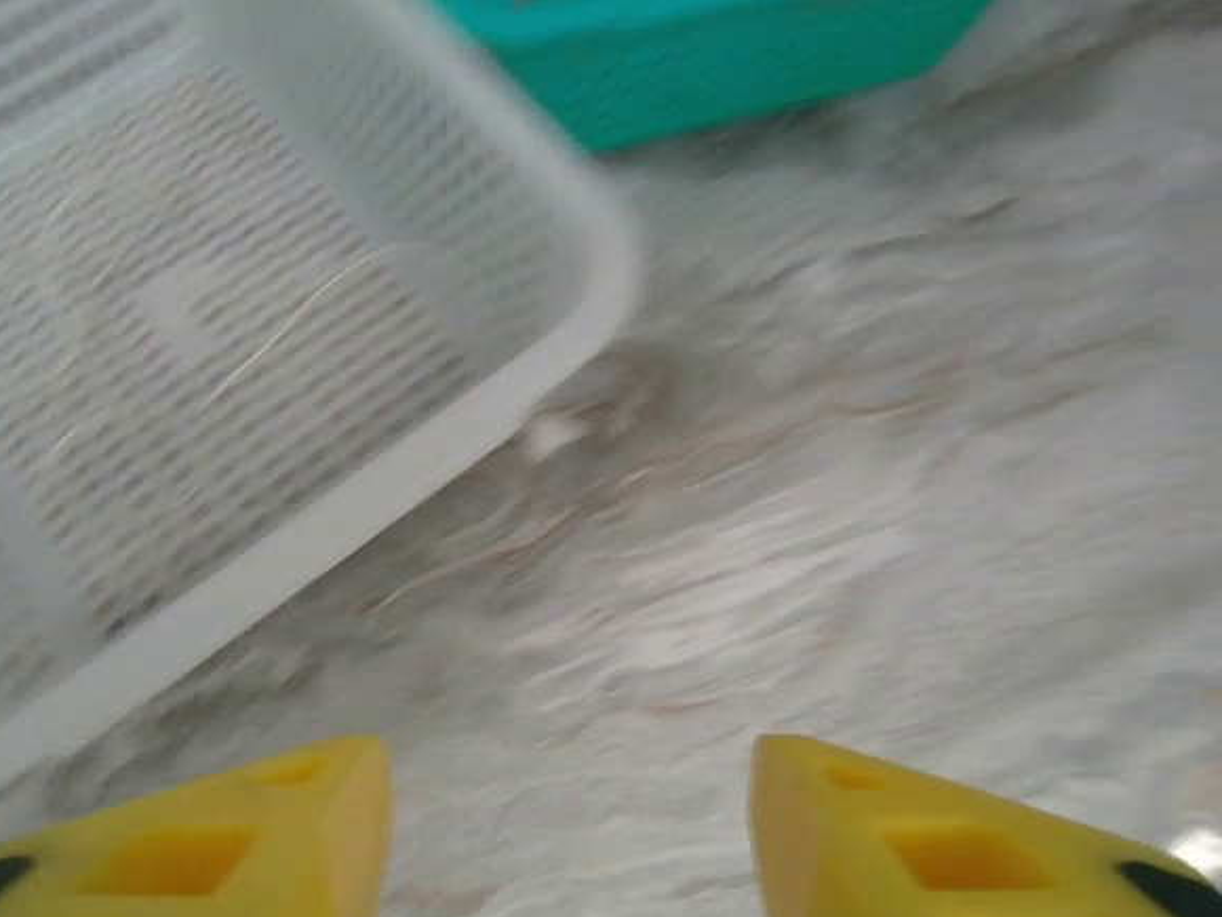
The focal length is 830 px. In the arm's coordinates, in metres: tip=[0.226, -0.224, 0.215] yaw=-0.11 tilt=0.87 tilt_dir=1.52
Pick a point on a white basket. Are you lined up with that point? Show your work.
White basket: pixel (237, 264)
Where the gripper would land if it went straight down: (613, 821)
Error right in the image ≈ -0.159 m
Error up in the image ≈ 0.225 m
Image right, in the arm's axes = (cos(yaw), sin(yaw)) = (cos(-0.11), sin(-0.11)) = (0.994, -0.110)
Image up, in the arm's axes = (-sin(yaw), cos(yaw)) = (0.110, 0.994)
Move = error right · image right + error up · image up = -0.159 · (0.994, -0.110) + 0.225 · (0.110, 0.994) = (-0.133, 0.241) m
Goal = tip + move = (0.226, -0.224) + (-0.133, 0.241) = (0.093, 0.017) m
Length of the move = √((-0.133)² + 0.241²) = 0.275 m
Lined up (within 0.02 m)? 0.275 ≥ 0.02, so no
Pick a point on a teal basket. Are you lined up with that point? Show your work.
Teal basket: pixel (639, 53)
Where the gripper would land if it went straight down: (613, 821)
Error right in the image ≈ 0.019 m
Error up in the image ≈ 0.259 m
Image right, in the arm's axes = (cos(yaw), sin(yaw)) = (cos(-0.11), sin(-0.11)) = (0.994, -0.110)
Image up, in the arm's axes = (-sin(yaw), cos(yaw)) = (0.110, 0.994)
Move = error right · image right + error up · image up = 0.019 · (0.994, -0.110) + 0.259 · (0.110, 0.994) = (0.047, 0.255) m
Goal = tip + move = (0.226, -0.224) + (0.047, 0.255) = (0.273, 0.031) m
Length of the move = √(0.047² + 0.255²) = 0.259 m
Lined up (within 0.02 m)? 0.259 ≥ 0.02, so no
